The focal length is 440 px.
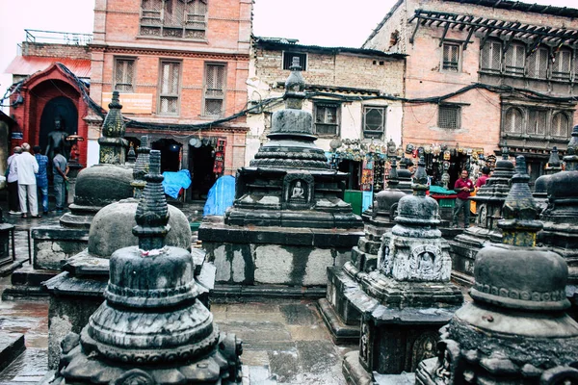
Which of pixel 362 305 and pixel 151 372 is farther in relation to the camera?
pixel 362 305

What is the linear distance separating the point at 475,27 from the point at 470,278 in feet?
59.9

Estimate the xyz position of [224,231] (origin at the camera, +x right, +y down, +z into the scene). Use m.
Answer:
(-1.03, 0.62, 7.07)

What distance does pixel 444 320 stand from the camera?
407 cm

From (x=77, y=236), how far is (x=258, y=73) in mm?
15613

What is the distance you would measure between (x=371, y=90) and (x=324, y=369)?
18270mm

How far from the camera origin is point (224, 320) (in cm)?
602

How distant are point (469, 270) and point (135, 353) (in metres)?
7.26

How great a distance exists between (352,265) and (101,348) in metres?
4.21

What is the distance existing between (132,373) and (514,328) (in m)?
2.26

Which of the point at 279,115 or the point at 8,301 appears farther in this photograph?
the point at 279,115

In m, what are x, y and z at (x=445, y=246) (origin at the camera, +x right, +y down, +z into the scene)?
(1.73, 0.60, 4.87)

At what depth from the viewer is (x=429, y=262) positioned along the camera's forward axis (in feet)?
14.4

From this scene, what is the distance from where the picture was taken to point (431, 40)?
22.4m

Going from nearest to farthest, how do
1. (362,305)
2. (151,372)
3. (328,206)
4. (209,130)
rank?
1. (151,372)
2. (362,305)
3. (328,206)
4. (209,130)

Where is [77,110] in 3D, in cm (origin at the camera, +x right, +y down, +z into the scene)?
(-1059, -412, 2211)

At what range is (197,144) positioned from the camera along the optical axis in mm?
19797

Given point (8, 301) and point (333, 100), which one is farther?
point (333, 100)

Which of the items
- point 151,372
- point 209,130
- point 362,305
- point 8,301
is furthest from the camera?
point 209,130

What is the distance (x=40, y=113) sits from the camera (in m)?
22.0

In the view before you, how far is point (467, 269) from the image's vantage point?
27.5 feet

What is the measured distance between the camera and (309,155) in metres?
8.45

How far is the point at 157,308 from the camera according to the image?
2561mm
